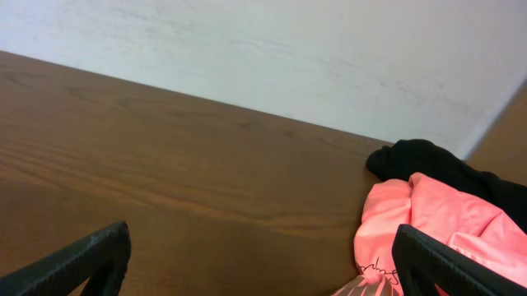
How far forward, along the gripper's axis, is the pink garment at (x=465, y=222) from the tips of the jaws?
6.5 inches
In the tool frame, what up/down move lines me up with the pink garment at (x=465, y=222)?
5.1 inches down
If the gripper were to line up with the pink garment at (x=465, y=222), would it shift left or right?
right
